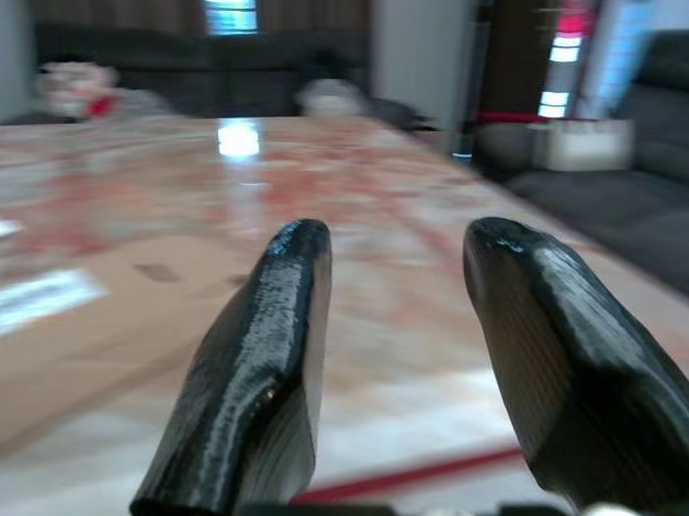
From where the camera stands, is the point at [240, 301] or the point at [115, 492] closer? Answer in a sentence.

It's the point at [240, 301].

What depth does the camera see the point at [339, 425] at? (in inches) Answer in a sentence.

The camera is 8.7in from the point at [339, 425].

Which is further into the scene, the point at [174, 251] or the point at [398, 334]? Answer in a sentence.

The point at [174, 251] sits farther back.

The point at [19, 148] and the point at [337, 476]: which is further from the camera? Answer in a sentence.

The farther one is the point at [19, 148].

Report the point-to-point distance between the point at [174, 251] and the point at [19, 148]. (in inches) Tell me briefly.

Somewhere around 25.8in.

